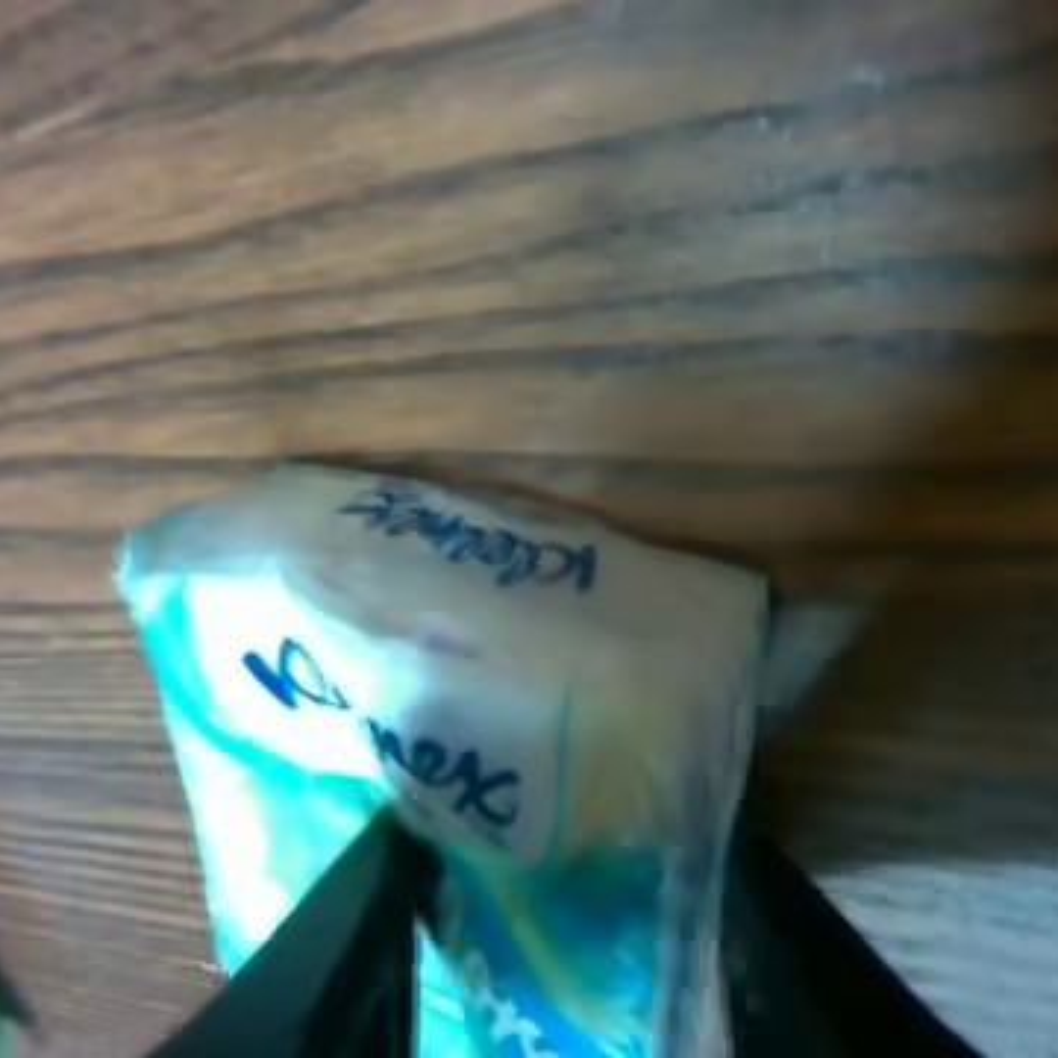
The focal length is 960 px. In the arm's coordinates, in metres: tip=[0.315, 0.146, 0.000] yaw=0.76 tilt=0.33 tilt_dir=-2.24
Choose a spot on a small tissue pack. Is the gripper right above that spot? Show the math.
Small tissue pack: at (459, 706)
Spot straight below the gripper: (594, 873)
Gap right in the image ≈ -0.010 m
Gap up in the image ≈ 0.023 m
Image right, in the arm's axes = (cos(yaw), sin(yaw)) = (cos(0.76), sin(0.76)) = (0.725, 0.689)
Image up, in the arm's axes = (-sin(yaw), cos(yaw)) = (-0.689, 0.725)
Move = gap right · image right + gap up · image up = -0.010 · (0.725, 0.689) + 0.023 · (-0.689, 0.725) = (-0.023, 0.010) m
Goal = tip + move = (0.315, 0.146) + (-0.023, 0.010) = (0.292, 0.156) m
Length of the move = √((-0.023)² + 0.010²) = 0.025 m
Lined up (within 0.02 m)? 0.025 ≥ 0.02, so no
